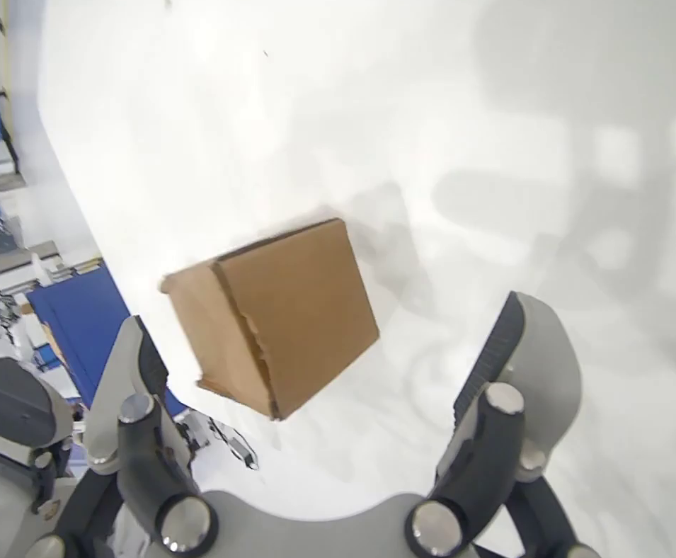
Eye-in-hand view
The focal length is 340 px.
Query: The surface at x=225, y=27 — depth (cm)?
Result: 20.0 cm
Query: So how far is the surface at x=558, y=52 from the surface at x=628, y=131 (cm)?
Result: 3.3 cm
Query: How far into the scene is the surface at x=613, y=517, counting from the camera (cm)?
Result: 15.3 cm
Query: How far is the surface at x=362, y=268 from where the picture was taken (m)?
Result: 0.198 m
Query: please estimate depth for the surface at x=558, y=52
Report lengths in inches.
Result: 4.5 in
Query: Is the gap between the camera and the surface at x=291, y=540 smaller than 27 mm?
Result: no
